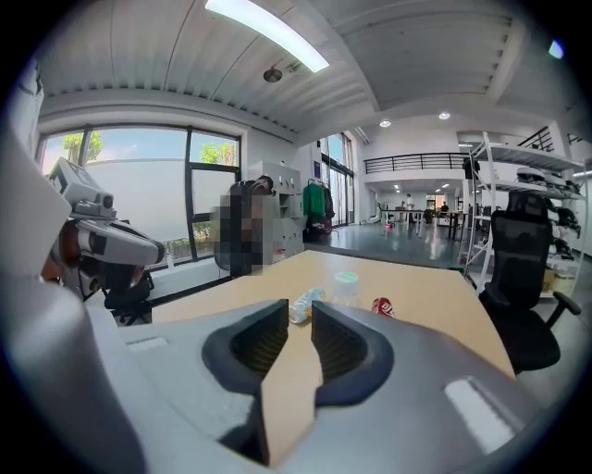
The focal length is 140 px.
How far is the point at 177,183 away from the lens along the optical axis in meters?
1.683

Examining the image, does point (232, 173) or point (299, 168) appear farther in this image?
point (299, 168)

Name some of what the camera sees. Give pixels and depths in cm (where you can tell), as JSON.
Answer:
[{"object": "crushed red can", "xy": [383, 305], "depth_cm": 34.0}, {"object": "upright bottle", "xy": [345, 286], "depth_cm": 16.4}, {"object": "crumpled clear bottle", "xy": [307, 302]}]

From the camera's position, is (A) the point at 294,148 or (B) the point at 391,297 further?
(A) the point at 294,148

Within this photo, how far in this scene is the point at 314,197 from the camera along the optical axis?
315.3cm

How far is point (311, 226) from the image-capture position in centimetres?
336.6

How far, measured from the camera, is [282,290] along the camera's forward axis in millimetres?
577

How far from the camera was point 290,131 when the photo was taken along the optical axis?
2.719 metres

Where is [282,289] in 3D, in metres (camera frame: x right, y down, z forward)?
(-0.081, 0.233, 0.585)

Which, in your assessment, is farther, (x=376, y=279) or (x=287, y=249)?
(x=287, y=249)

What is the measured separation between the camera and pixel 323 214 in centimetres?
324.9

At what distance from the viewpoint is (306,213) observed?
3305mm

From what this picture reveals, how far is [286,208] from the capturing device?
2.510 metres

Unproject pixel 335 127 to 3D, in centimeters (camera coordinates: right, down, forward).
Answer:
(64.5, -205.8, 221.6)

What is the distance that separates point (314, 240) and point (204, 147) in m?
2.930

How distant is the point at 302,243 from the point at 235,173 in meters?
1.985

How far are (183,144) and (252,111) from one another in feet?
4.258

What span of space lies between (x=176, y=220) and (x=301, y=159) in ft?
9.511
